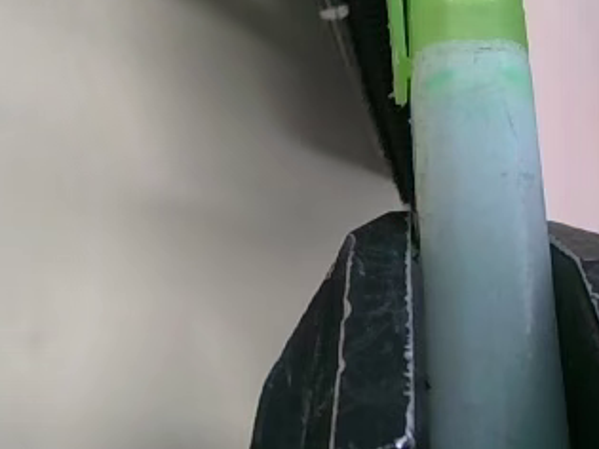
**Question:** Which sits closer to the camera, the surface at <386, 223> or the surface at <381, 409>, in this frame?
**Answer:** the surface at <381, 409>

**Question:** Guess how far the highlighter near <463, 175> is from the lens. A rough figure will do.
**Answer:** 8 cm

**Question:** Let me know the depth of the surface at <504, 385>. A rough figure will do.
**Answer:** 7 cm

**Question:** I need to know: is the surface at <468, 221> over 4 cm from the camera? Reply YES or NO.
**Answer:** YES

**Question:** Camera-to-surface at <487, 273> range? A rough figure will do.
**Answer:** 8 cm

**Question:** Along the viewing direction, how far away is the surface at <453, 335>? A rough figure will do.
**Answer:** 8 cm

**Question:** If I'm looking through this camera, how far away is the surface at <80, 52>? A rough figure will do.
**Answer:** 13 cm

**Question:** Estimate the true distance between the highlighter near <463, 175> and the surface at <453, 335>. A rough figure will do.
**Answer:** 2 cm

